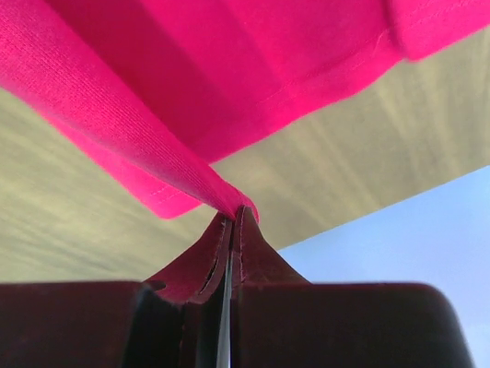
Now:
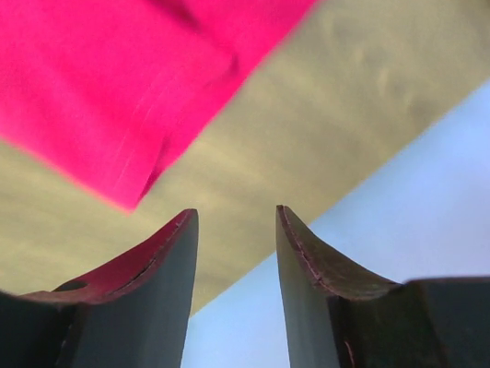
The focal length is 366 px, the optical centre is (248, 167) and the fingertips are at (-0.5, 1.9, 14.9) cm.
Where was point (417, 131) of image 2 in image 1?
out of view
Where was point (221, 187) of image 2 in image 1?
[282, 169]
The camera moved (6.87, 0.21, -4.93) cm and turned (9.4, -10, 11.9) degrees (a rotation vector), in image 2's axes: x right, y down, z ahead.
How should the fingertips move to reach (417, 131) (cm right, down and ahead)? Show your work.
Same point in image 1: out of view, so can't triangulate
Depth by eye ~ 25.1 cm
Right of the camera = (x - centre x) * depth / focal length = (417 - 248) * 25.1 / 366 = 11.6 cm
Down from the camera = (y - centre y) * depth / focal length = (131 - 167) * 25.1 / 366 = -2.5 cm
From the fingertips = (right, down, depth) - fingertips = (11.6, -2.5, 25.1) - (-0.5, 1.9, 14.9) = (12.1, -4.4, 10.2) cm
Is that point where the fingertips would close? no
